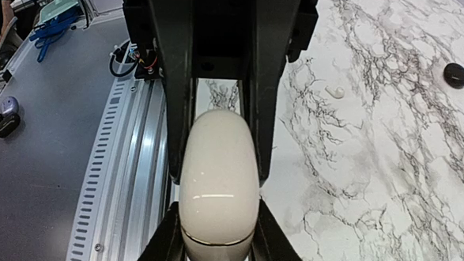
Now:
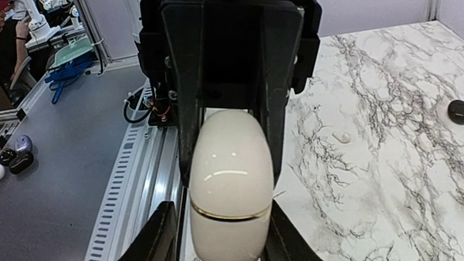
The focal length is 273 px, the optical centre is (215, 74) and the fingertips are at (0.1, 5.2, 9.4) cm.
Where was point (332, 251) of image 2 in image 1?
[324, 211]
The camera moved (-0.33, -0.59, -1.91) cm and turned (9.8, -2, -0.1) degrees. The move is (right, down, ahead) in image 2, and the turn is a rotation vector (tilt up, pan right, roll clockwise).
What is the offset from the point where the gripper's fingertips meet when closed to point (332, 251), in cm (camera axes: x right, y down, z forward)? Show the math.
Match in image 1: (324, 211)
Lens distortion: too large to triangulate
Depth ≈ 25.0 cm
Right of the camera ≈ 13.5 cm
Down from the camera ≈ 20.4 cm
From the fingertips = (right, down, depth) - fingertips = (13.5, 20.4, 25.0) - (0.1, 5.2, 9.4) = (13.4, 15.2, 15.6) cm
If I closed now, would that point be between the fingertips? no
